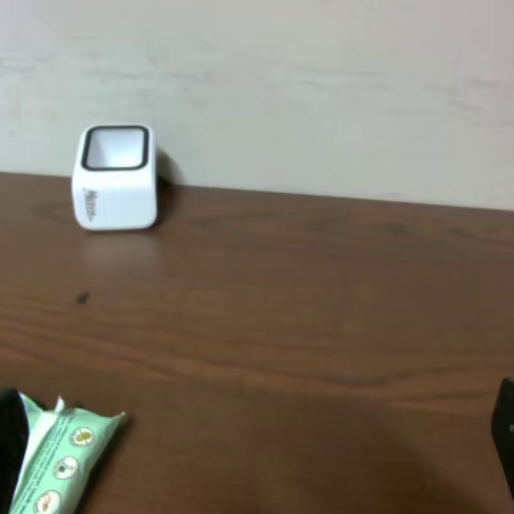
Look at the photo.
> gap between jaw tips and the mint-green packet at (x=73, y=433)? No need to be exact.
The straight-line distance between the gripper tips and the mint-green packet at (x=73, y=433) is 8 in.
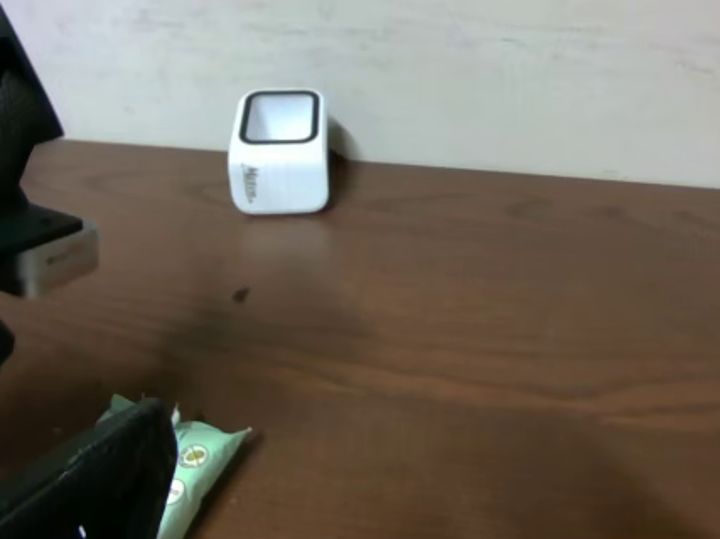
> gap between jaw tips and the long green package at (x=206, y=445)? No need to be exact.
The straight-line distance between the gripper tips and the long green package at (x=206, y=445) is 8 in.
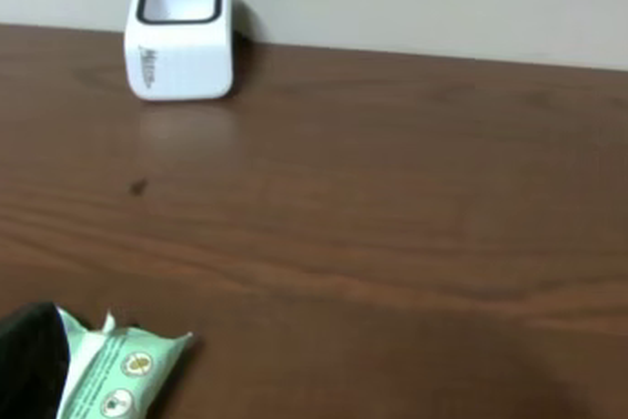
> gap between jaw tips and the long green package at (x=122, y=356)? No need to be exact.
The straight-line distance between the gripper tips and the long green package at (x=122, y=356) is 8 in.
